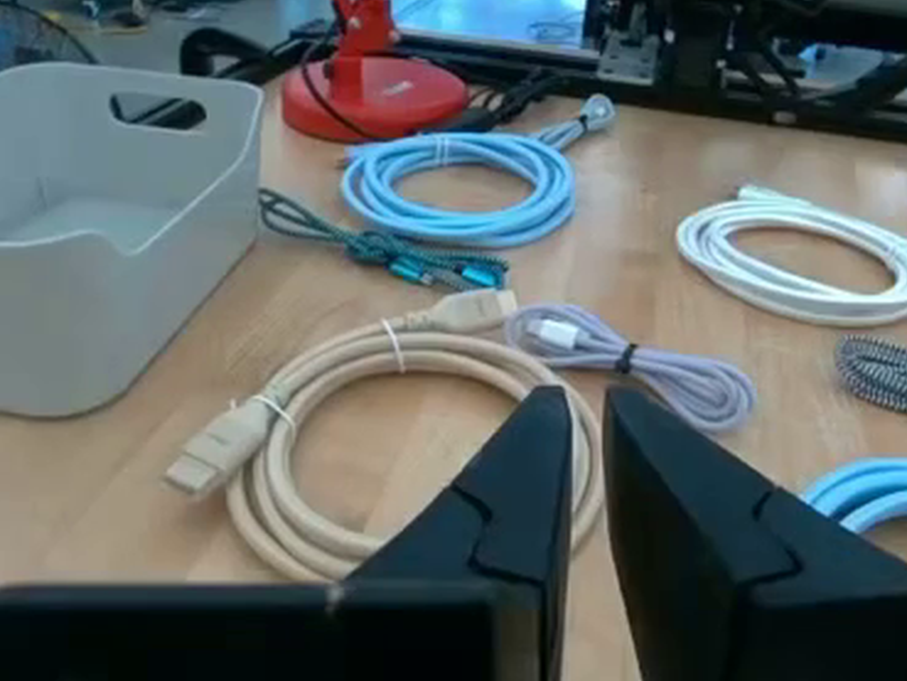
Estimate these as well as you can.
The horizontal offset in the image from the tool tip to the beige coil @ 360,414 is 3 inches left.
The depth at the beige coil @ 360,414 is 13 inches.
In image space, the end effector points at the beige coil @ 360,414 after moving down.
